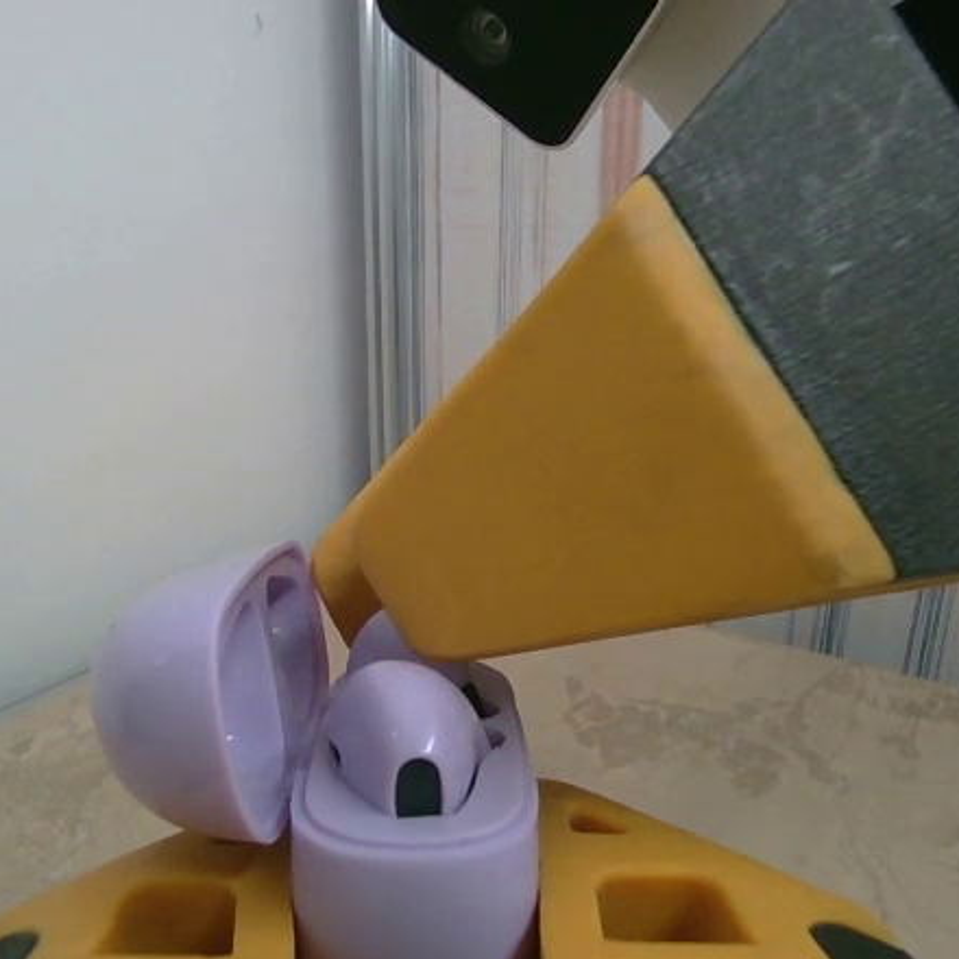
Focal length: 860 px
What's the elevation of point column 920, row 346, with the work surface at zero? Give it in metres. 0.324
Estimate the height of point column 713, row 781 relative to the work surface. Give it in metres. 0.000
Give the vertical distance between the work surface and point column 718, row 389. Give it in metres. 0.321
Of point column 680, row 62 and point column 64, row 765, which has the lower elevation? point column 64, row 765
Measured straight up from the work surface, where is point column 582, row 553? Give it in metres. 0.307
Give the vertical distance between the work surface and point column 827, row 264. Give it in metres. 0.330
